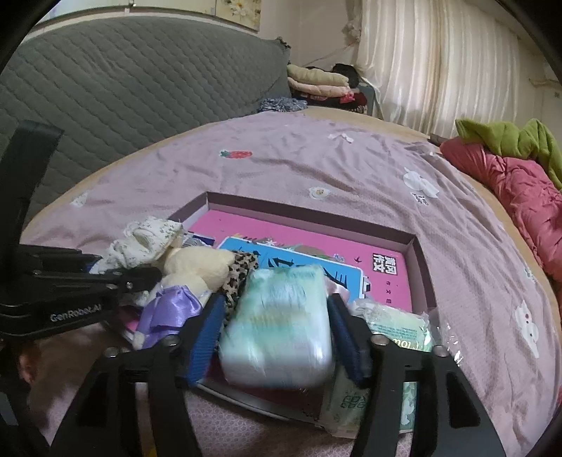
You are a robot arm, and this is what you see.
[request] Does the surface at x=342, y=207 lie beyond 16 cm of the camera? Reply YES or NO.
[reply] YES.
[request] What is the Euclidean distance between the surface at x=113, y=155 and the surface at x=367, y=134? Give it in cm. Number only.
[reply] 87.7
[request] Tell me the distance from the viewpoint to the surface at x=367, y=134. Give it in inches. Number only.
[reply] 27.7
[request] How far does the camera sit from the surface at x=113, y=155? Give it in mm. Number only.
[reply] 477
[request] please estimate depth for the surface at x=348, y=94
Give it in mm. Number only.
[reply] 1379
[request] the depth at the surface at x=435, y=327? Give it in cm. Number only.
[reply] 12.0
